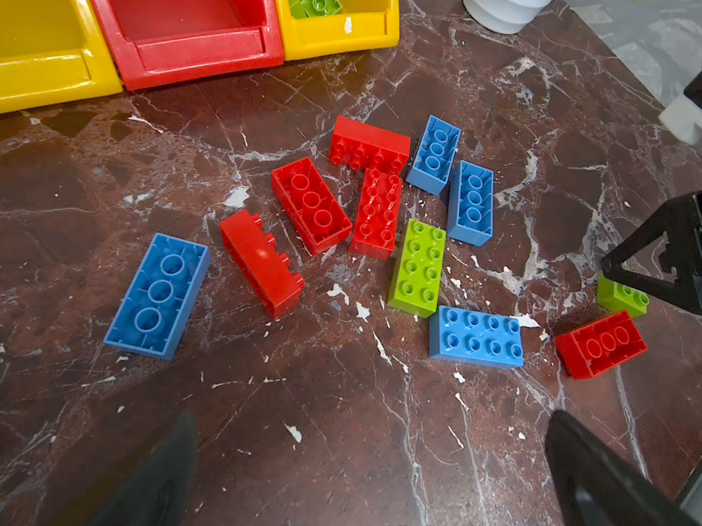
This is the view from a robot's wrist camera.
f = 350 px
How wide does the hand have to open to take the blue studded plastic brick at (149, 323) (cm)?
around 3.6cm
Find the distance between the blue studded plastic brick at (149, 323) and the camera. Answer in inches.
around 8.1in
